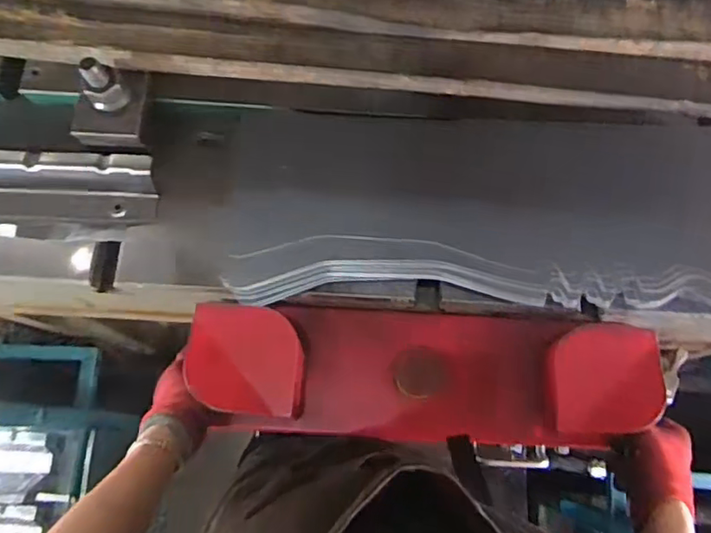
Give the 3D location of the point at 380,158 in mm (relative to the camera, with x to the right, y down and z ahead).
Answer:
(31, -134, 712)

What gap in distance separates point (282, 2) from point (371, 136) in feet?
0.636

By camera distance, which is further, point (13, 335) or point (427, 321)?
point (13, 335)

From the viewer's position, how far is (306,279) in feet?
2.240

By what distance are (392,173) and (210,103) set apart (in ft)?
0.784

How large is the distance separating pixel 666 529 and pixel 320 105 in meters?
0.586

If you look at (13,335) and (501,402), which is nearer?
(501,402)

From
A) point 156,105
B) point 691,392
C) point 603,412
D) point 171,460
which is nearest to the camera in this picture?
point 171,460

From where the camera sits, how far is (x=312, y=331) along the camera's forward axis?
70.9cm

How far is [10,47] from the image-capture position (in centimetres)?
70.0

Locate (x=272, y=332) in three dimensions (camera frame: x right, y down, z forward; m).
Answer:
(-0.091, 0.073, 0.635)

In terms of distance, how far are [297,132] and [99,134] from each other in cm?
24.2

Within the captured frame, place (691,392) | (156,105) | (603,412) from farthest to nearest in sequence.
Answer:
(691,392), (156,105), (603,412)

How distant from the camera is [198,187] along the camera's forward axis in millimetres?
734

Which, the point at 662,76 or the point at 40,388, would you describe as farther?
the point at 40,388

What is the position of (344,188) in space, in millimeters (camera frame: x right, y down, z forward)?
(-14, -99, 726)

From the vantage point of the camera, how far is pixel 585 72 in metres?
0.698

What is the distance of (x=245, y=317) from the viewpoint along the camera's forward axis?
641 mm

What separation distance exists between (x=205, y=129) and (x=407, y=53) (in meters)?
0.265

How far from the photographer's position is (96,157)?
72.3 centimetres

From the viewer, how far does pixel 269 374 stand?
62.2 centimetres

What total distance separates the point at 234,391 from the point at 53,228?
285mm

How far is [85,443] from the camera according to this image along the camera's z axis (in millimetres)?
1191
